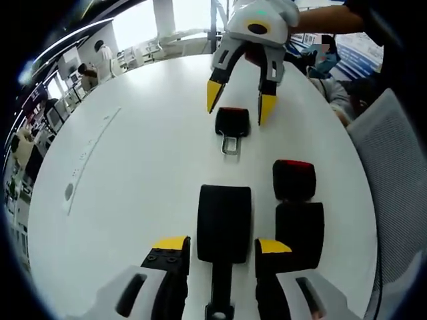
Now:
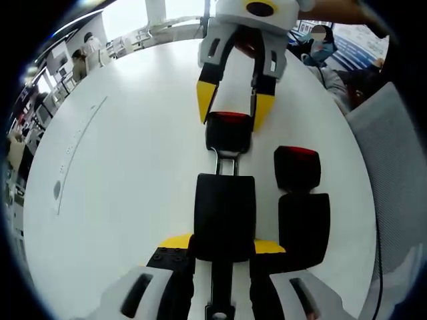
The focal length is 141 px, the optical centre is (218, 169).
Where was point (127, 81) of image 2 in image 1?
[139, 92]
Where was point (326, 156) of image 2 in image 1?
[325, 164]
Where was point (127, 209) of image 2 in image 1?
[138, 212]
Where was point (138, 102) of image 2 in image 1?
[150, 114]
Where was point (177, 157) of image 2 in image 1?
[185, 168]
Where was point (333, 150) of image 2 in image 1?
[332, 161]
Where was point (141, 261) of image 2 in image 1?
hidden
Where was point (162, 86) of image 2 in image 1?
[172, 100]
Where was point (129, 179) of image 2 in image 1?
[141, 185]
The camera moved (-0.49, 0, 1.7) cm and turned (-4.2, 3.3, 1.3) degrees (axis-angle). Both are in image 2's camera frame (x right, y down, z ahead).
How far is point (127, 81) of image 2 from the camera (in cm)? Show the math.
Same point in image 1: (139, 92)
Lens distortion: too large to triangulate
Estimated depth ≈ 24.0 cm
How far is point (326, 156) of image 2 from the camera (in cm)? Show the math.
Same point in image 1: (325, 164)
Lens distortion: too large to triangulate
Estimated depth ≈ 16.2 cm
